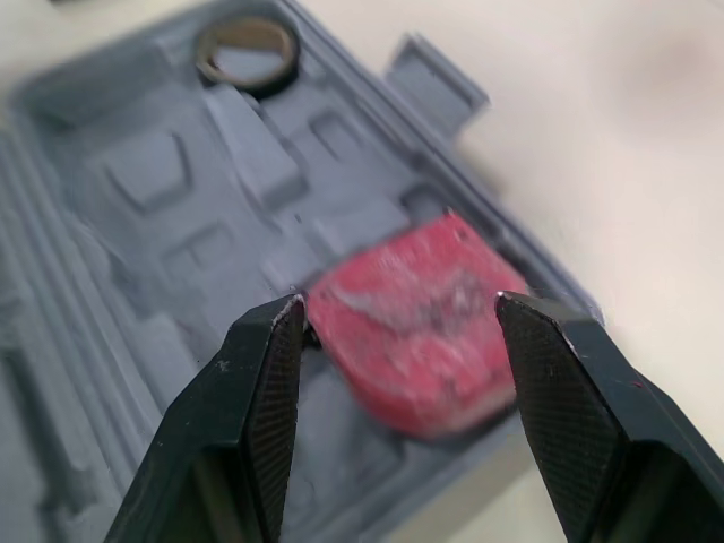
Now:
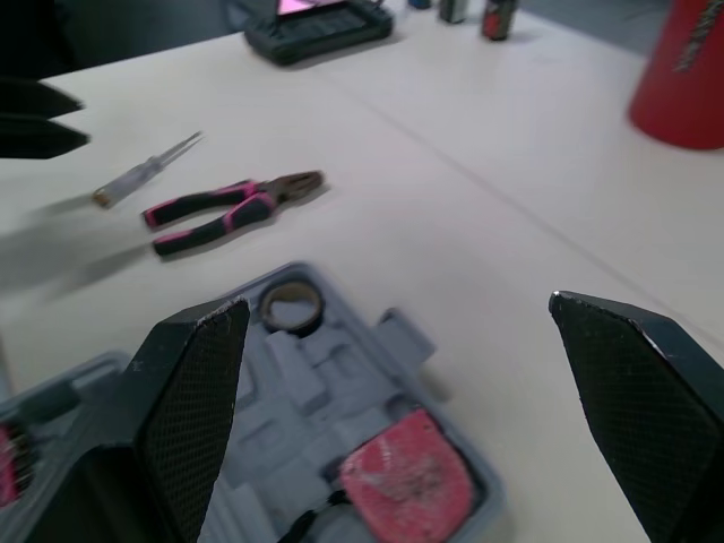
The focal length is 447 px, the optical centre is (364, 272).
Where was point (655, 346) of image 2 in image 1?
on the gripper
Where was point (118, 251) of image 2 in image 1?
out of view
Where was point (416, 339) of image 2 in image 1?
[455, 89]
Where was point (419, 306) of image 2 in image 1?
[455, 57]
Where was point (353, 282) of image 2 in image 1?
[349, 23]
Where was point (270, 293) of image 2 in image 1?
[213, 33]
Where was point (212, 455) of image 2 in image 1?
on the gripper
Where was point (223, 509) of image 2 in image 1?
[123, 351]
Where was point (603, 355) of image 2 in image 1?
on the gripper
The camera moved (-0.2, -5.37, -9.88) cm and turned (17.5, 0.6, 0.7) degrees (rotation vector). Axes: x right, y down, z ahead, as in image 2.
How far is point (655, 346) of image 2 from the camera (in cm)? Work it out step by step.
Same point in image 1: it moves with the camera, so can't triangulate
Estimated depth ≈ 6.8 cm
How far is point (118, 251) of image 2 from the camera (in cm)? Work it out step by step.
Same point in image 1: out of view, so can't triangulate
Estimated depth ≈ 34.6 cm
